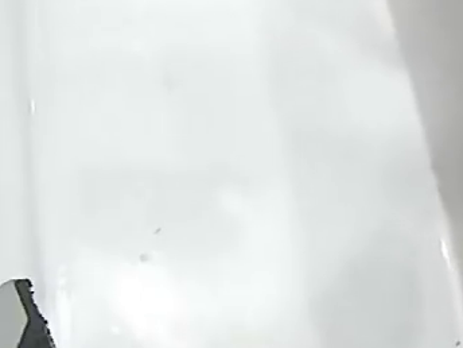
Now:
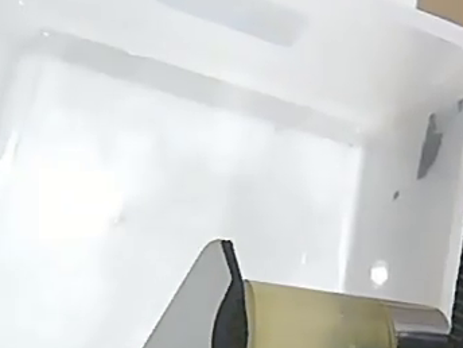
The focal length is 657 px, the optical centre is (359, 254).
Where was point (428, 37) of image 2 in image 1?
out of view
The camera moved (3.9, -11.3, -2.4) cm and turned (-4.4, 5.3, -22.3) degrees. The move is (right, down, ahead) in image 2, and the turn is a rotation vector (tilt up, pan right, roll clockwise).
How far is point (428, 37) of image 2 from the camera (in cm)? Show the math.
Match in image 1: out of view, so can't triangulate
Depth ≈ 25.7 cm
